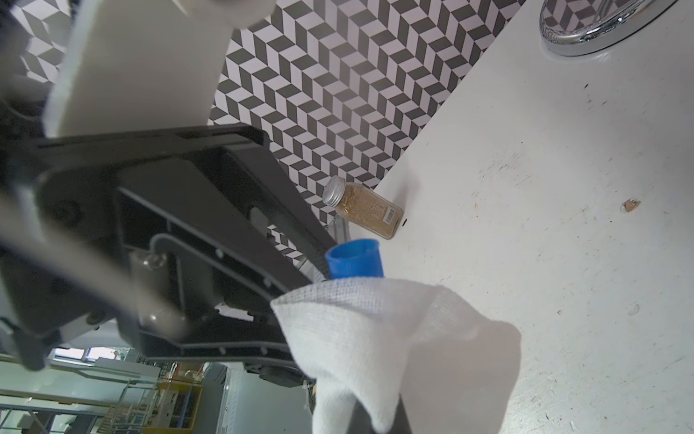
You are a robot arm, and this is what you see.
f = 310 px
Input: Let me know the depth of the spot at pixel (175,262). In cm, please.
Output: 10.5 cm
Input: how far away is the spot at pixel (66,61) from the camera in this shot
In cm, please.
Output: 9.0 cm
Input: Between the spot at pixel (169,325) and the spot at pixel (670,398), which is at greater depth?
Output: The spot at pixel (670,398)
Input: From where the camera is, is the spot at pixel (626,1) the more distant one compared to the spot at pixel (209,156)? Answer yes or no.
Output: Yes
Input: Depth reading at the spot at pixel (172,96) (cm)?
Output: 11.4 cm
